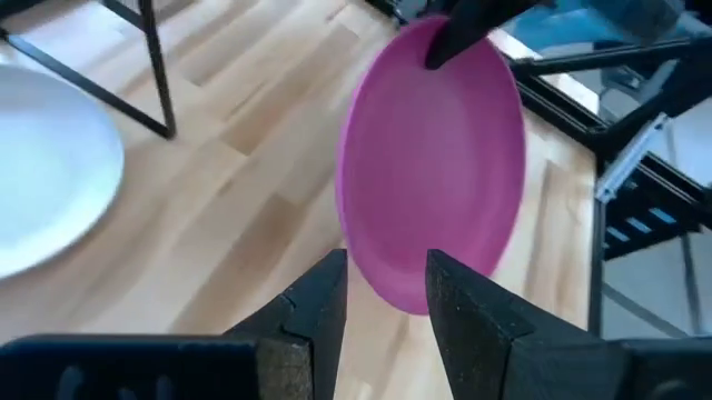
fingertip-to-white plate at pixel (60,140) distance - 362 mm
